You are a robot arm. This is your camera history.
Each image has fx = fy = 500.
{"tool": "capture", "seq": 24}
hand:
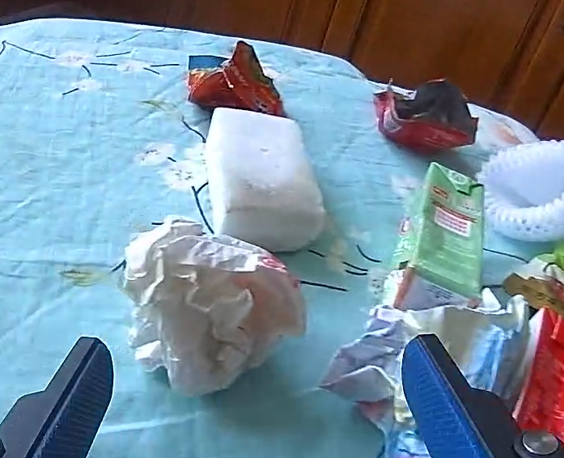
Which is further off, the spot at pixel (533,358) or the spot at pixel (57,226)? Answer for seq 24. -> The spot at pixel (57,226).
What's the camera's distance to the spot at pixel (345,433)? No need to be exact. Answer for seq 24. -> About 8 inches.
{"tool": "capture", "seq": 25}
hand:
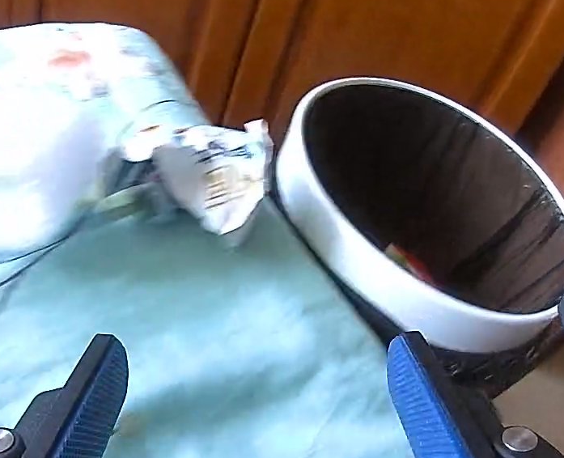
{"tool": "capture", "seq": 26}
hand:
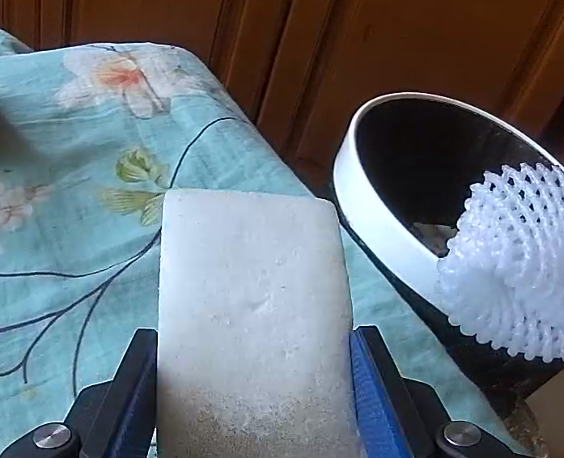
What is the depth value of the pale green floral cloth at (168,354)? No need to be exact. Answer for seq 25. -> About 7 inches.
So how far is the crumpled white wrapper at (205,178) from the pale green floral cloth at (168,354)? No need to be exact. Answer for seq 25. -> About 3 inches.
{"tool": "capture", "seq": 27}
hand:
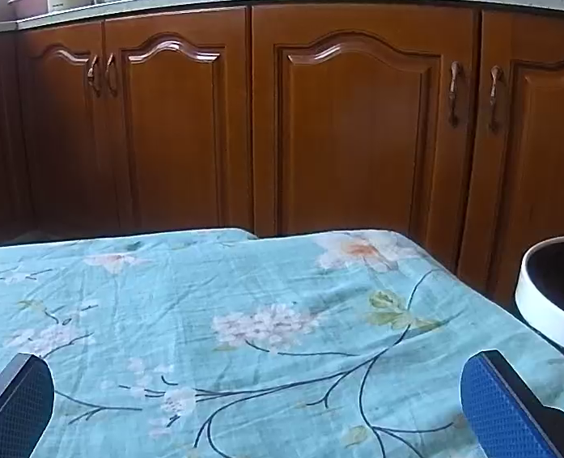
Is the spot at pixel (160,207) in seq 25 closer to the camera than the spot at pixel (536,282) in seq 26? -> No.
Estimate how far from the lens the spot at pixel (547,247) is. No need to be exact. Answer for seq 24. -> About 13 inches.
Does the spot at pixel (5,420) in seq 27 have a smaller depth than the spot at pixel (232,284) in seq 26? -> Yes.
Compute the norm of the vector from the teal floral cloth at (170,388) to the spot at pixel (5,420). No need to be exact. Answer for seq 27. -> About 9 inches.
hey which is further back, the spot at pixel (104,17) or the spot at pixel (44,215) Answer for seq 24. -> The spot at pixel (104,17).
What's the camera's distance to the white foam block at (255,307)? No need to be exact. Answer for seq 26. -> About 5 inches.
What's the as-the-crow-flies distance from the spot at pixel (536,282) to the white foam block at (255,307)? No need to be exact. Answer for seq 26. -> About 4 inches.
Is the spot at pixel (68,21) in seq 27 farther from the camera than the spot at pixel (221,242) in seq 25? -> Yes.
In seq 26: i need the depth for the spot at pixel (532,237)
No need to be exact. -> About 7 inches.
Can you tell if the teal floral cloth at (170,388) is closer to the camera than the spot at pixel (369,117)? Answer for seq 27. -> Yes.
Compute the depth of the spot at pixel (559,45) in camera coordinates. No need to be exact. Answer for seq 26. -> About 25 inches.
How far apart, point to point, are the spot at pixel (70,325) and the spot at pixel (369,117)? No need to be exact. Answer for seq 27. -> About 28 inches.
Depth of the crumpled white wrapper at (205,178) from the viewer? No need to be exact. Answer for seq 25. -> About 8 inches.
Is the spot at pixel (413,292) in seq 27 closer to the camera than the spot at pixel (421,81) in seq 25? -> Yes.
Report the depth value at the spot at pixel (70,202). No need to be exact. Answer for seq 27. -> About 58 inches.
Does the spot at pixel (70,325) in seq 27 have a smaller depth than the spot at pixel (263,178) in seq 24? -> No.
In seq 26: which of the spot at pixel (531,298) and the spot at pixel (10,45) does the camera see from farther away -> The spot at pixel (10,45).
